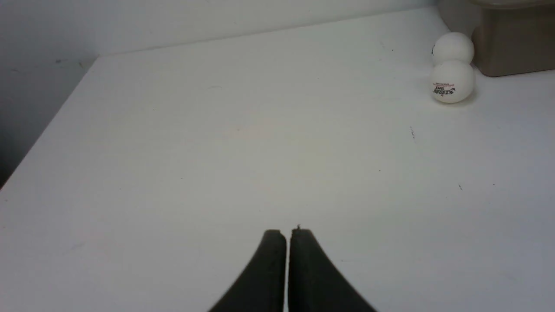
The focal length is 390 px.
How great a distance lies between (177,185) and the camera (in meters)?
0.35

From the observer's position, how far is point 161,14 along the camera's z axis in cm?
55.6

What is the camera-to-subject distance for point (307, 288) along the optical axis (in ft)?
0.27

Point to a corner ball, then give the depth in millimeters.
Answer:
(452, 48), 387 millimeters

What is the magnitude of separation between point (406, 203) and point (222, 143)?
185mm

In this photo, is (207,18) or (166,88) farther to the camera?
(207,18)

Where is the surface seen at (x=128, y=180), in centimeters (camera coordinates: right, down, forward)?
(-14.1, 1.9, 36.8)

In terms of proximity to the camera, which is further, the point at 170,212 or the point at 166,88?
the point at 166,88

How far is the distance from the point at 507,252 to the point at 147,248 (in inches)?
10.06

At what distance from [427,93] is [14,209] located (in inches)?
16.16

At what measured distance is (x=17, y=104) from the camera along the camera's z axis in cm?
67.0

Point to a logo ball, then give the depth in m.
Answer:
(452, 81), 0.352 m

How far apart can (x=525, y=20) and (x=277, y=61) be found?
10.53 inches

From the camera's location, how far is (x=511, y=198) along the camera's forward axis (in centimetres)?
28.7

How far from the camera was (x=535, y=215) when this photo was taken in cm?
27.3

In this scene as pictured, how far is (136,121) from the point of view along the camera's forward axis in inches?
17.52

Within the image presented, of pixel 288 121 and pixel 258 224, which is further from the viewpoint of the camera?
pixel 288 121

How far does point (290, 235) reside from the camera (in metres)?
0.29

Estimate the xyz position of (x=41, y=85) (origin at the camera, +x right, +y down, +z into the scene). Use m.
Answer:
(-0.387, -0.123, 0.642)
